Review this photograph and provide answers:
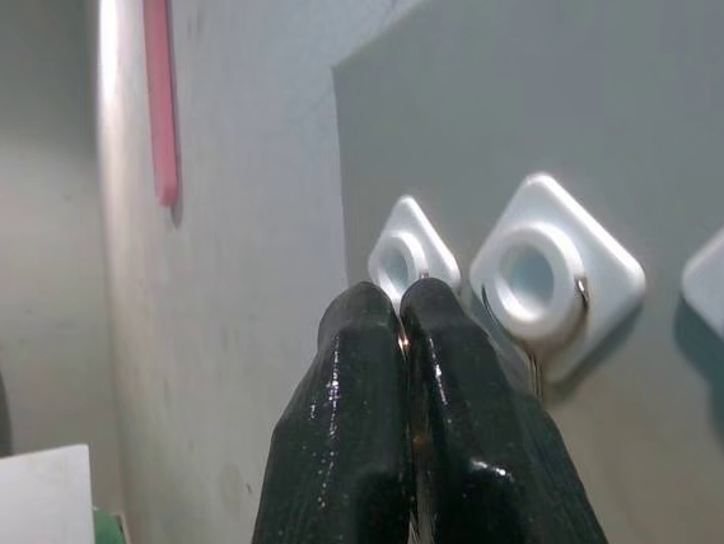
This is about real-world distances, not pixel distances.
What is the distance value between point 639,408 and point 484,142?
0.260 ft

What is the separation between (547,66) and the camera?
126 mm

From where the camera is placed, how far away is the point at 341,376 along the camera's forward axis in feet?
0.218

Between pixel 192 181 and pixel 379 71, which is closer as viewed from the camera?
pixel 379 71

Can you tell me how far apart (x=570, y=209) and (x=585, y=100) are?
0.025 m

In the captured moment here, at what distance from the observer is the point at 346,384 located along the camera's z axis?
65mm

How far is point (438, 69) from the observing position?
0.164 m

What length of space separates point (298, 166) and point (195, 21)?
0.239 metres

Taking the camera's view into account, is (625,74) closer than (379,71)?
Yes

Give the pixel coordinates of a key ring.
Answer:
(405, 342)

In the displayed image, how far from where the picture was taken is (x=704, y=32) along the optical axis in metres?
0.094

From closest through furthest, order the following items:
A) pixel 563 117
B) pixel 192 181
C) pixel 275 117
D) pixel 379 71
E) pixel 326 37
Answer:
pixel 563 117 → pixel 379 71 → pixel 326 37 → pixel 275 117 → pixel 192 181

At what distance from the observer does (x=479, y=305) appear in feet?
0.502

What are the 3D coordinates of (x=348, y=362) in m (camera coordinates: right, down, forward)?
(-0.002, 0.012, 0.068)

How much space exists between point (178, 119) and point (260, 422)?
317 mm

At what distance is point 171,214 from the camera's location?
59.7 cm

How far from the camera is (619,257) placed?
0.110 m

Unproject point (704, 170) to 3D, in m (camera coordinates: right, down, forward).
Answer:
(0.063, -0.019, 0.096)
